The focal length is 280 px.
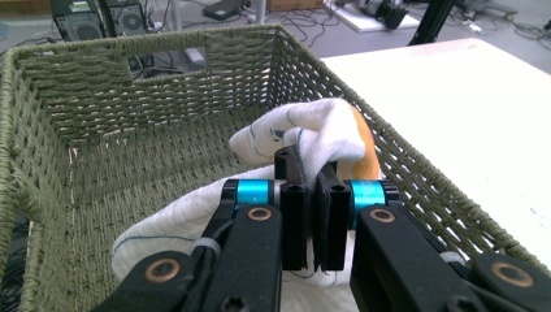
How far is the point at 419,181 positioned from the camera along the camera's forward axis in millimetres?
201

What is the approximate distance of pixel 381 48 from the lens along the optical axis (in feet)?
6.818

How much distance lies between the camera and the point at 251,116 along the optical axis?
1.249 feet

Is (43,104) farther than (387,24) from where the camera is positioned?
No

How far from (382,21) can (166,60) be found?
1.774 metres

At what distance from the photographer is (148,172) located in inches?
11.75

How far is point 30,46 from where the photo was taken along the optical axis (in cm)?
23.5

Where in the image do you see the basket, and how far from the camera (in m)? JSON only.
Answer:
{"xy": [163, 83], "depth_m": 0.312}

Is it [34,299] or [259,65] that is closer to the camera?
[34,299]

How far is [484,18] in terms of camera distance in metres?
2.837

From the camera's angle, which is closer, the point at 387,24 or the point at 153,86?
the point at 153,86

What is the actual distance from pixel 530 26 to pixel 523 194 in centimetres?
362.4

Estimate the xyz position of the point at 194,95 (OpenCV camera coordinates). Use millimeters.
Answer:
(-99, -73, 341)

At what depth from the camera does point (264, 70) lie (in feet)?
1.195

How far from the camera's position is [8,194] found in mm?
149

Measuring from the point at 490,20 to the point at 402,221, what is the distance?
378.0cm

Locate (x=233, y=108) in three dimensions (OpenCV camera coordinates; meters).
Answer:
(-0.057, -0.064, 0.382)

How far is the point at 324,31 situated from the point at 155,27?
1.212m
